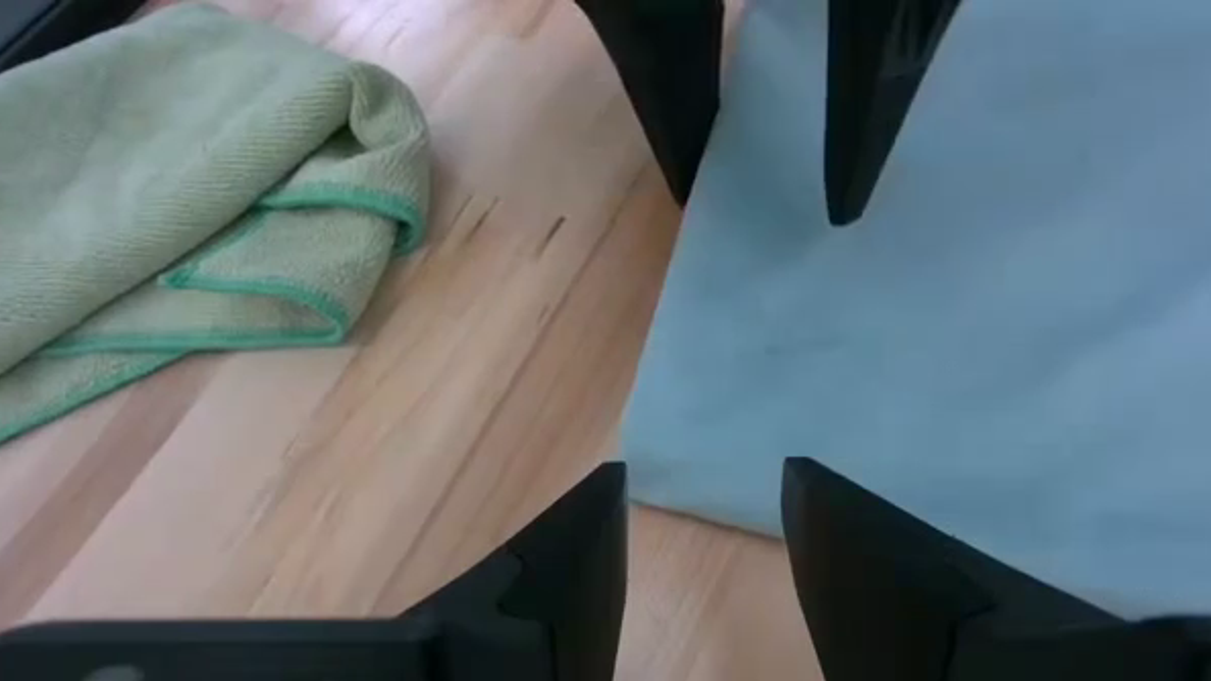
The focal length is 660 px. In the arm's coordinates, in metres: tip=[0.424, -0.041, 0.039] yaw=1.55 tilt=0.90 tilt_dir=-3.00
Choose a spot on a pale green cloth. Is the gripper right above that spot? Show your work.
Pale green cloth: at (206, 153)
Spot straight below the gripper: (726, 556)
Error right in the picture: about -0.159 m
Error up in the picture: about 0.132 m
Picture right, in the arm's axes = (cos(yaw), sin(yaw)) = (cos(1.55), sin(1.55)) = (0.021, 1.000)
Picture up, in the arm's axes = (-sin(yaw), cos(yaw)) = (-1.000, 0.021)
Move = error right * picture right + error up * picture up = -0.159 * (0.021, 1.000) + 0.132 * (-1.000, 0.021) = (-0.135, -0.156) m
Target = tip + move = (0.424, -0.041) + (-0.135, -0.156) = (0.289, -0.197) m
Distance to move = sqrt((-0.135)^2 + (-0.156)^2) = 0.206 m
Lined up (within 0.02 m)? 0.206 >= 0.02, so no
